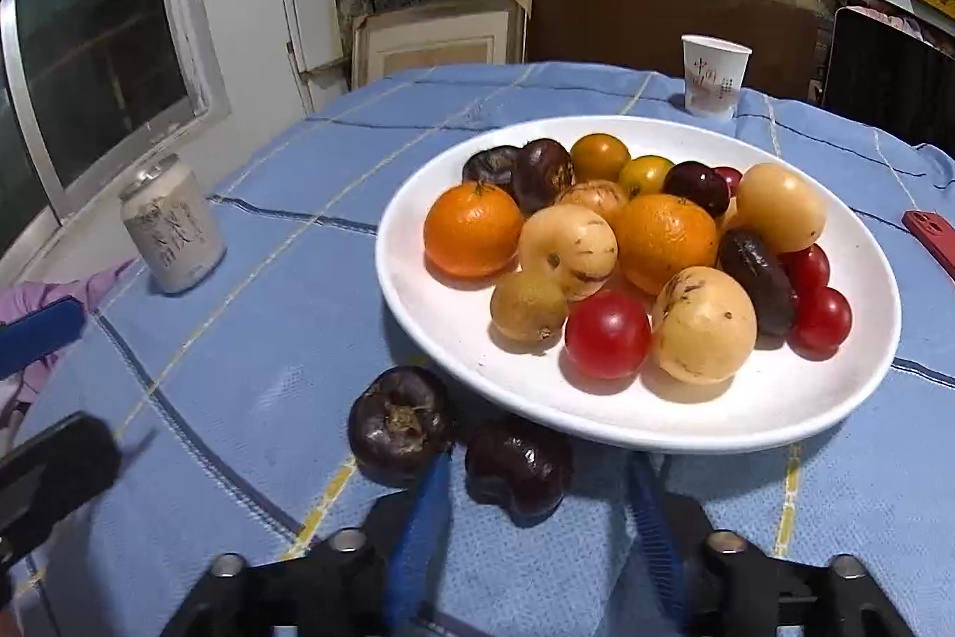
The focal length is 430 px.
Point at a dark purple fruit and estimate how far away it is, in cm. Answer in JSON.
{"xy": [520, 464], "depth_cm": 12.5}
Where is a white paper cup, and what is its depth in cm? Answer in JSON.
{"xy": [713, 64], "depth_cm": 32.2}
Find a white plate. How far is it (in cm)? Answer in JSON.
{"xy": [780, 398], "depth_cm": 14.4}
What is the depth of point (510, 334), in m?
0.163
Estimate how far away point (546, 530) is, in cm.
13.3
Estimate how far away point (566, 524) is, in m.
0.133
